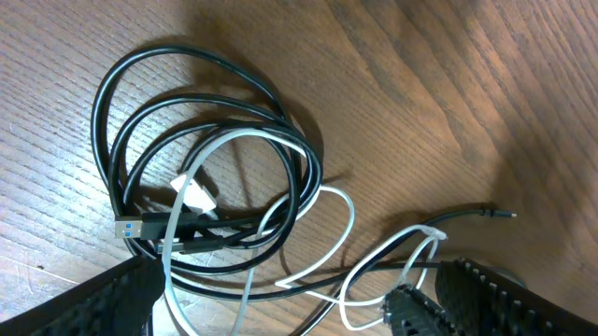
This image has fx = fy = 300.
Prompt: how far is the point at x=329, y=238 from the point at x=138, y=203 in real life
Answer in centimetres. Tell me briefly.
Response: Best guess: 12.0 cm.

Prompt: how far is the point at x=40, y=224 from the point at x=373, y=73 in real life
Answer in centimetres. Tell me briefly.
Response: Best guess: 19.8 cm.

Prompt: how far is the point at x=433, y=306 from the point at x=503, y=320 in real life
Answer in centimetres. Tell me briefly.
Response: Best guess: 10.3 cm.

Prompt: how much further back is the point at x=373, y=73 compared to the point at x=503, y=320
Answer in centimetres. Tell me briefly.
Response: by 10.1 cm

Prompt: How far does the point at x=394, y=264 lie from the point of view of this shot? Answer in centimetres. Tell me briefly.
Response: Estimated at 22.7 cm.

Prompt: Is the point at x=433, y=306 farther from the camera than the point at x=329, y=238, or is it the other way around? Tell me briefly.
Response: The point at x=329, y=238.

